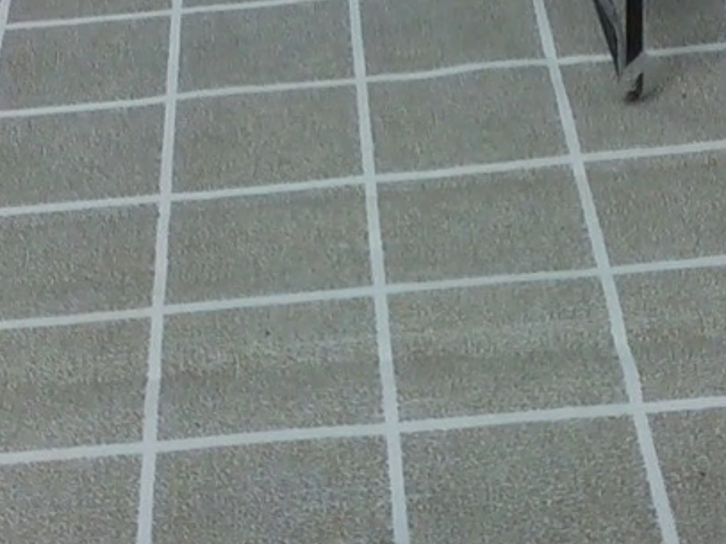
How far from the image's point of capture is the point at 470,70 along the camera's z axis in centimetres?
39.7

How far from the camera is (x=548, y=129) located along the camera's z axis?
1.238 ft

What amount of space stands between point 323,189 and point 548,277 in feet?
0.189

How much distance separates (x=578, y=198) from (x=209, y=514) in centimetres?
11.5

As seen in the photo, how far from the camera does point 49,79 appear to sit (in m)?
0.404

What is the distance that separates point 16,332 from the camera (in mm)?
337

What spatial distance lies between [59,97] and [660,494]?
18.5 cm

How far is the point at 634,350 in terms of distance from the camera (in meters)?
0.323

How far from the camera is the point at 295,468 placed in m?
0.305

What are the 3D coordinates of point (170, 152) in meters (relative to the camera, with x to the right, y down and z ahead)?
(-0.046, -0.028, 0.380)

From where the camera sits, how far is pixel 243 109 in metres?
0.390

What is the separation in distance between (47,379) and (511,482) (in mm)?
97

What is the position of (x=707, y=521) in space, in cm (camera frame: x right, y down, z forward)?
(6.2, 4.5, 29.1)

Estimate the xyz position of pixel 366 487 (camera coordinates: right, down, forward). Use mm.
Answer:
(1, 40, 300)

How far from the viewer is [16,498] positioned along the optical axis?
0.304 m

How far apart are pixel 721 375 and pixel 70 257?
0.142 meters

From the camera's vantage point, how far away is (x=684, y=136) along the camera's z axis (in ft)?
1.220
